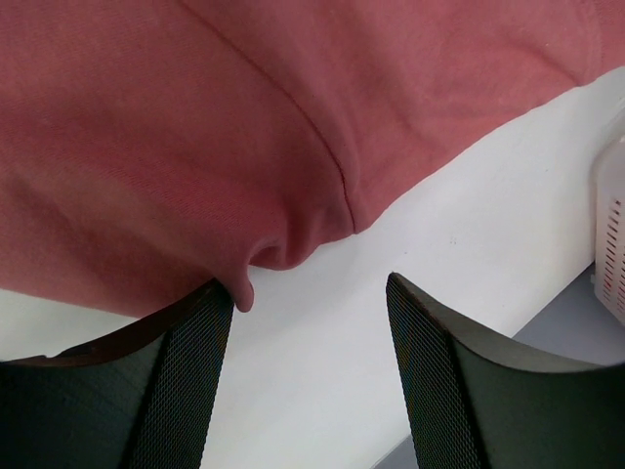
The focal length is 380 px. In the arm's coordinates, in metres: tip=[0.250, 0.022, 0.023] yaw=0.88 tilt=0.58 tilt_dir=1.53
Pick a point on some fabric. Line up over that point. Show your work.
Fabric: pixel (189, 142)
Where the gripper would land: (300, 272)
Offset right in the image ≈ -0.035 m
Offset up in the image ≈ 0.058 m
Image right, in the arm's axes = (cos(yaw), sin(yaw)) = (cos(0.88), sin(0.88)) = (0.637, 0.771)
Image up, in the arm's axes = (-sin(yaw), cos(yaw)) = (-0.771, 0.637)
Move = offset right · image right + offset up · image up = -0.035 · (0.637, 0.771) + 0.058 · (-0.771, 0.637) = (-0.067, 0.010) m
Goal = tip + move = (0.250, 0.022) + (-0.067, 0.010) = (0.183, 0.032) m
Length of the move = √((-0.067)² + 0.010²) = 0.068 m
Lined up already (within 0.02 m)? 0.068 ≥ 0.02, so no
